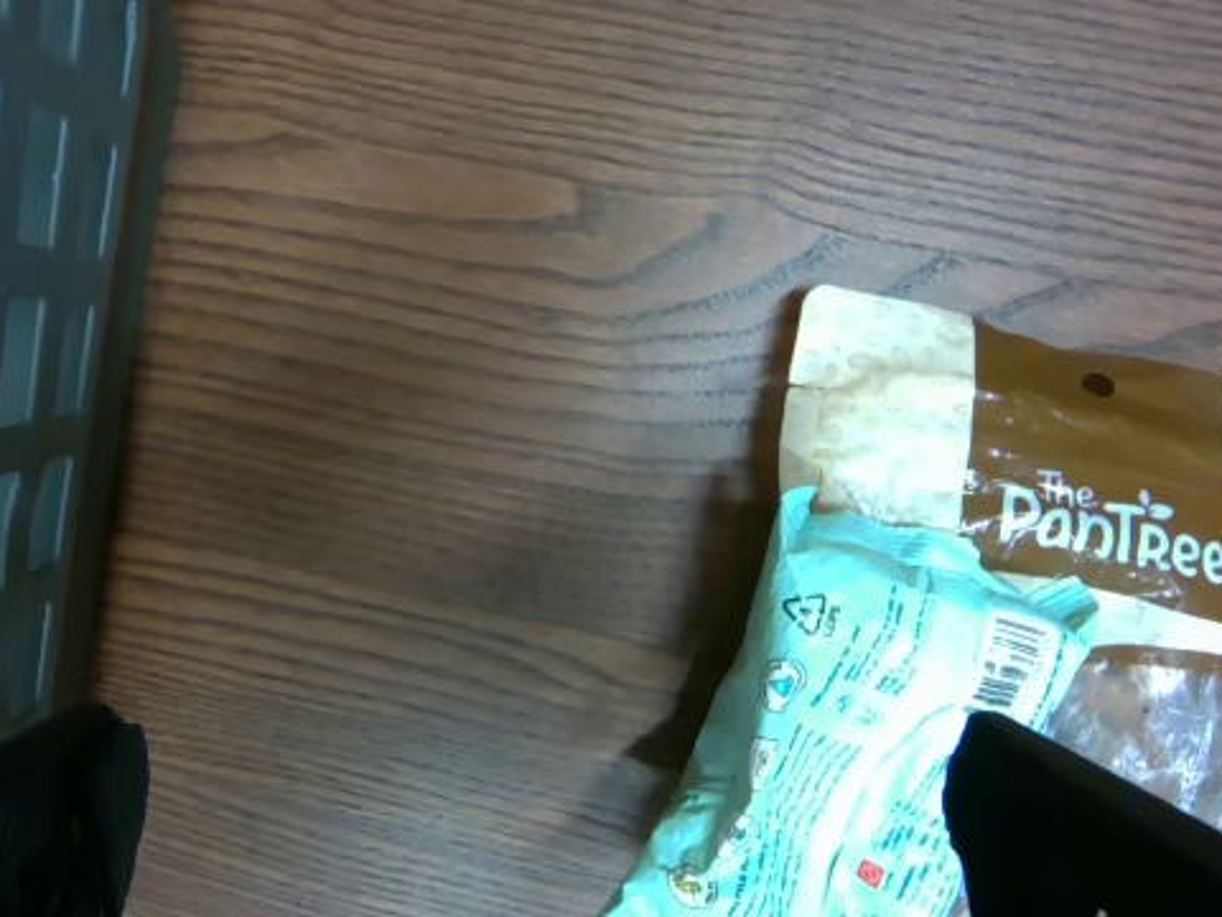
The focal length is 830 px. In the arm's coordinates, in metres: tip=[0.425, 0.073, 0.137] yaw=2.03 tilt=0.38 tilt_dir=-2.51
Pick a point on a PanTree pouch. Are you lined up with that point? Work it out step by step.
PanTree pouch: pixel (1126, 472)
Spot straight below the gripper: (557, 536)
Gap right in the image ~ 0.136 m
Gap up in the image ~ 0.023 m
Image right, in the arm's axes = (cos(yaw), sin(yaw)) = (cos(2.03), sin(2.03)) = (-0.443, 0.896)
Image up, in the arm's axes = (-sin(yaw), cos(yaw)) = (-0.896, -0.443)
Move = gap right * image right + gap up * image up = 0.136 * (-0.443, 0.896) + 0.023 * (-0.896, -0.443) = (-0.081, 0.112) m
Target = tip + move = (0.425, 0.073) + (-0.081, 0.112) = (0.344, 0.185) m
Length of the move = sqrt((-0.081)**2 + 0.112**2) = 0.138 m
Lined up (within 0.02 m)? 0.138 >= 0.02, so no
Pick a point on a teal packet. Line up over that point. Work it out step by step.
Teal packet: pixel (894, 645)
Spot straight below the gripper: (557, 536)
Gap right in the image ~ 0.076 m
Gap up in the image ~ -0.014 m
Image right, in the arm's axes = (cos(yaw), sin(yaw)) = (cos(2.03), sin(2.03)) = (-0.443, 0.896)
Image up, in the arm's axes = (-sin(yaw), cos(yaw)) = (-0.896, -0.443)
Move = gap right * image right + gap up * image up = 0.076 * (-0.443, 0.896) + (-0.014) * (-0.896, -0.443) = (-0.021, 0.074) m
Target = tip + move = (0.425, 0.073) + (-0.021, 0.074) = (0.404, 0.147) m
Length of the move = sqrt((-0.021)**2 + 0.074**2) = 0.077 m
Lined up before moving (within 0.02 m)? 0.077 >= 0.02, so no
